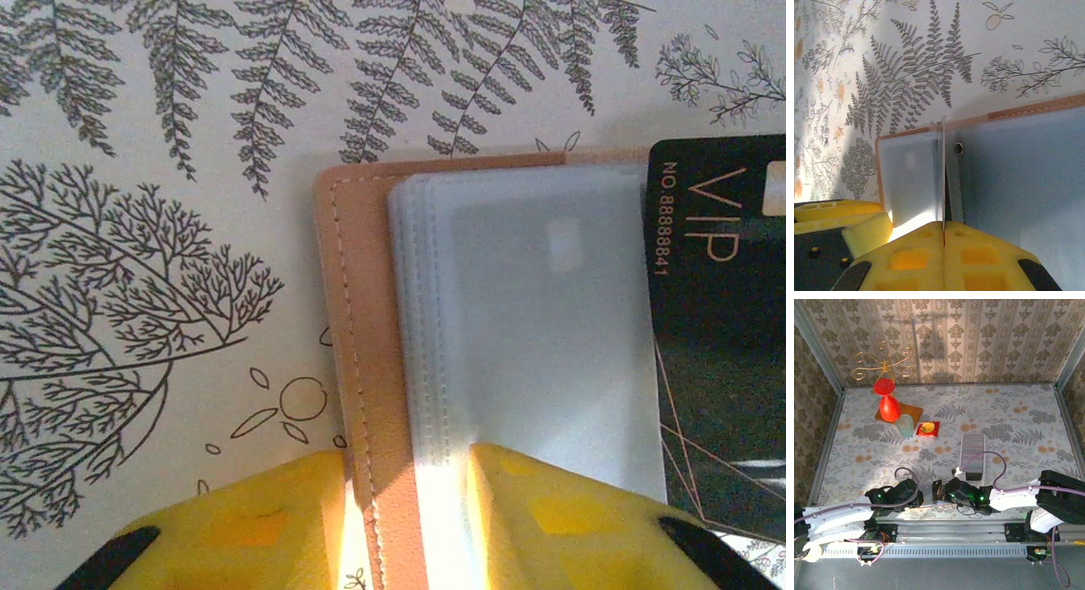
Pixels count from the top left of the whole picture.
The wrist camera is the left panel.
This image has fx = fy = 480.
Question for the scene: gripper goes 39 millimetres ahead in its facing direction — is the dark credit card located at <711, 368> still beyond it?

No.

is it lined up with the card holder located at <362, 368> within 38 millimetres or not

Yes.

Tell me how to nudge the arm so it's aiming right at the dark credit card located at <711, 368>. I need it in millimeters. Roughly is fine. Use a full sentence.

The horizontal and vertical correction to target the dark credit card located at <711, 368> is 66 millimetres right and 13 millimetres up.

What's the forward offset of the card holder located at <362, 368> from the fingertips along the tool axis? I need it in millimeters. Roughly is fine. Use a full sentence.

The gripper's remaining advance to be level with the card holder located at <362, 368> is 5 millimetres.

